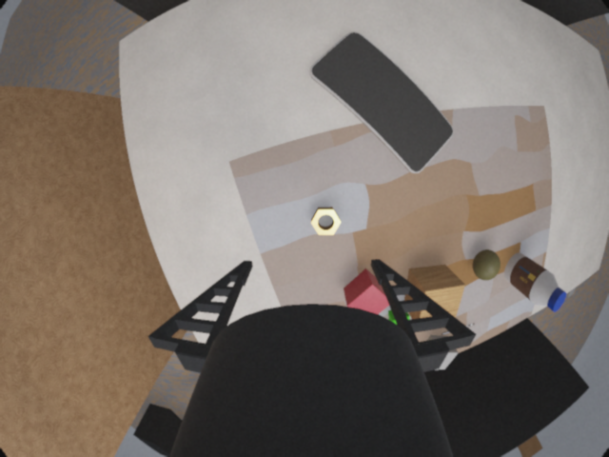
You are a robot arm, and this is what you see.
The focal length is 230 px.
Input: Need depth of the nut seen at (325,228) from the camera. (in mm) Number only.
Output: 238
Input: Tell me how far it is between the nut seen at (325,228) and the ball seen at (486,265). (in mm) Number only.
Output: 203
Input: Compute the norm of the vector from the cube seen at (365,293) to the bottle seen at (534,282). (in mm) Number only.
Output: 239
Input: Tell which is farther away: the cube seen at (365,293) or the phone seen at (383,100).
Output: cube
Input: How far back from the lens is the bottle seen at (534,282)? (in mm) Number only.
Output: 193
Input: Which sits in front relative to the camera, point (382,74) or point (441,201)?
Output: point (382,74)
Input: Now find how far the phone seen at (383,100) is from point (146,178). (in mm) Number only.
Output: 283
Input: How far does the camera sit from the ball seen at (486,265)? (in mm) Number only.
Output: 218
